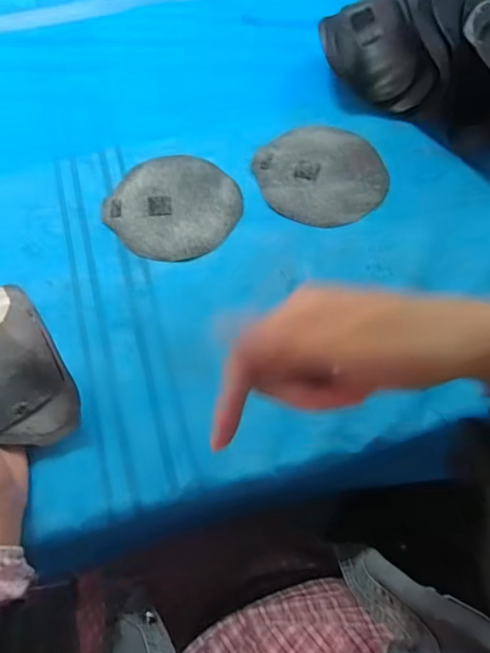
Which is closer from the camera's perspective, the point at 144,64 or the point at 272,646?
the point at 272,646

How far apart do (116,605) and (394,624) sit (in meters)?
0.291

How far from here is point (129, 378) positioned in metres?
0.476

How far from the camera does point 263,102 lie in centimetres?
62.4

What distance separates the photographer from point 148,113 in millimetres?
630

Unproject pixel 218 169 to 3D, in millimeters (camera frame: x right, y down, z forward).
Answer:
(-32, -187, 582)

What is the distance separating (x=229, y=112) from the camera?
2.049 feet

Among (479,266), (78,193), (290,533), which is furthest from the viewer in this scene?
(290,533)

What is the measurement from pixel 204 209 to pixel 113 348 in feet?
0.630

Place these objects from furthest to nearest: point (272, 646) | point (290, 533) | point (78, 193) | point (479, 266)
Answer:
point (290, 533), point (78, 193), point (479, 266), point (272, 646)

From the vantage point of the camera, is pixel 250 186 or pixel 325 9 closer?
pixel 250 186

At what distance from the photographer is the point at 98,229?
54.8cm

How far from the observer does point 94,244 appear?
21.24 inches

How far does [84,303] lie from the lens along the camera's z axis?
50.7cm

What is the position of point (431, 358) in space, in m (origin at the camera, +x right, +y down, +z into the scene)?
(0.081, 0.014, 0.218)

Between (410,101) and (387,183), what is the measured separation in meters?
0.115

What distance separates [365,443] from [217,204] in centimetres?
30.5

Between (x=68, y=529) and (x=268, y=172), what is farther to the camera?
(x=268, y=172)

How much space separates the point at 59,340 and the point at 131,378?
0.278 ft

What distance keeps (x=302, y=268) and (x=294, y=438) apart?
0.180 meters

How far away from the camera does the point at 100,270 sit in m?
0.526

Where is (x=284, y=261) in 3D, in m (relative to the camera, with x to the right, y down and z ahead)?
(0.042, -0.070, 0.529)

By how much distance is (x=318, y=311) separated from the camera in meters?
0.218
